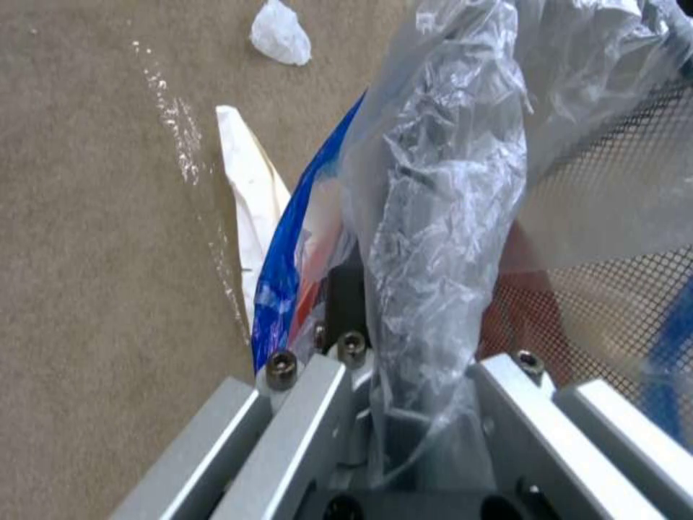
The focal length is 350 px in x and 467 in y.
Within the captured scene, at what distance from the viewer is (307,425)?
74mm

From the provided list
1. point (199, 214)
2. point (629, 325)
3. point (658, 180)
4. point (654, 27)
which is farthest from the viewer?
point (199, 214)

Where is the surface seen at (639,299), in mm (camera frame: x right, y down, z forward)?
(162, 17, 193)

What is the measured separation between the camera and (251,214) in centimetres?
42.6

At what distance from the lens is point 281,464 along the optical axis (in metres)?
0.07

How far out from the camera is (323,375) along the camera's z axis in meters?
0.09

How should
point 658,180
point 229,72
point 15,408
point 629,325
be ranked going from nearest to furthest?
point 658,180, point 629,325, point 15,408, point 229,72

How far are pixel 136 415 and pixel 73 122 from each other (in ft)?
0.88

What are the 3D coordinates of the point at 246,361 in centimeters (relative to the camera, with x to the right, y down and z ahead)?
(-12.0, 9.2, 42.1)

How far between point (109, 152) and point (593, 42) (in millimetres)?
476

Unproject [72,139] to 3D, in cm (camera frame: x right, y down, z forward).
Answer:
(-31.9, -10.4, 40.6)

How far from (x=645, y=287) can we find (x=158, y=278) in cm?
43.5

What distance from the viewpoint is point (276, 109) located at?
54.1cm

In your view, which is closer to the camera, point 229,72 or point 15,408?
point 15,408

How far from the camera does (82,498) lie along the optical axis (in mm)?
324

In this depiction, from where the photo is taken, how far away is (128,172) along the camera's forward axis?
423 millimetres

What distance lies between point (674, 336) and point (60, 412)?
1.575 ft

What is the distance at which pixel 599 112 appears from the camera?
14.2 cm

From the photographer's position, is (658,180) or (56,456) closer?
(658,180)

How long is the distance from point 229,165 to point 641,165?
1.265 ft

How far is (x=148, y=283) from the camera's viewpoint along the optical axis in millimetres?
398

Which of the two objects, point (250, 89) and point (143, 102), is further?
point (250, 89)

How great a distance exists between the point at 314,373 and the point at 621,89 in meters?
0.14
